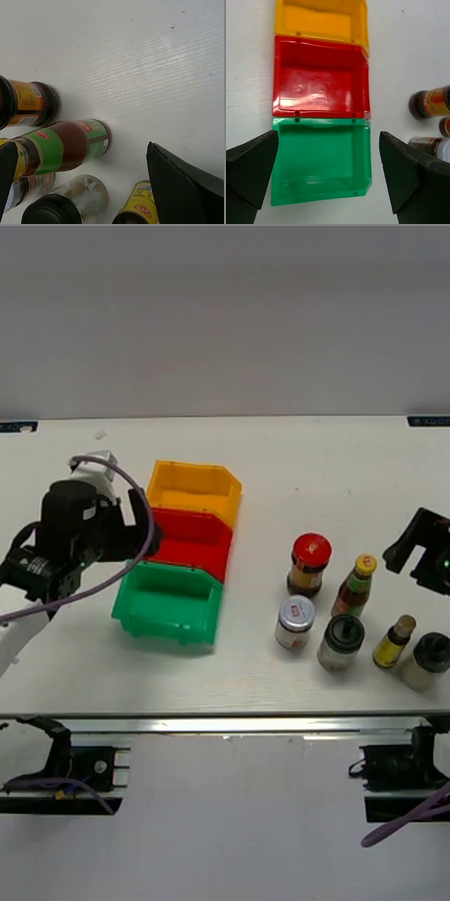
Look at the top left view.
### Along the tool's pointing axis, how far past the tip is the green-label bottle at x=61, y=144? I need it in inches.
1.5 inches

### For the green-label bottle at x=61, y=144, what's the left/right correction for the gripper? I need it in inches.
0.8 inches left

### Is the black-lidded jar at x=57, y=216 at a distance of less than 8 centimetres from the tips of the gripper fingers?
no

